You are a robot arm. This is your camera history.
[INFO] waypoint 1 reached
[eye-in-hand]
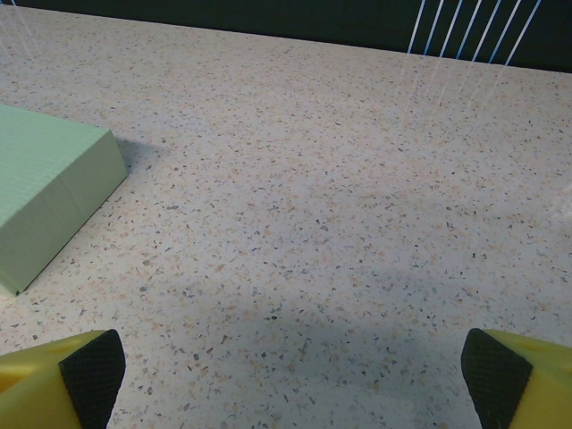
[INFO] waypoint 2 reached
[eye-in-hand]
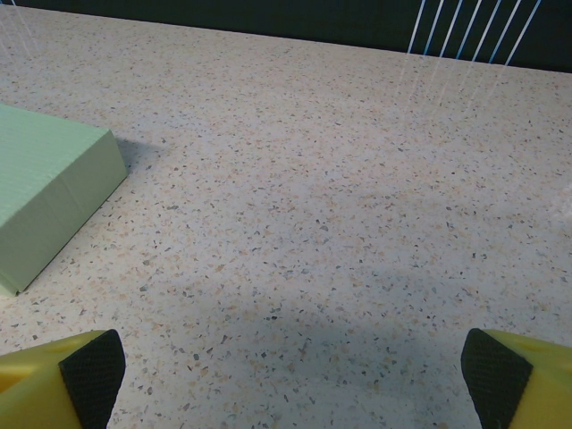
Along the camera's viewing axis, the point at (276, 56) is 38.0 cm out.
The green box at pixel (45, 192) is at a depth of 19.1 cm.
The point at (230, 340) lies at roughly 17.7 cm from the camera.
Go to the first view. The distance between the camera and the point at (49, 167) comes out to 19.9 cm.
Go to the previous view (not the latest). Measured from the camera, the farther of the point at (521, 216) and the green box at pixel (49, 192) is the point at (521, 216).
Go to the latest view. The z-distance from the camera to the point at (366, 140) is 28.9 cm.
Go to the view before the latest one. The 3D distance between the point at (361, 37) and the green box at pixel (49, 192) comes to 36.1 cm.
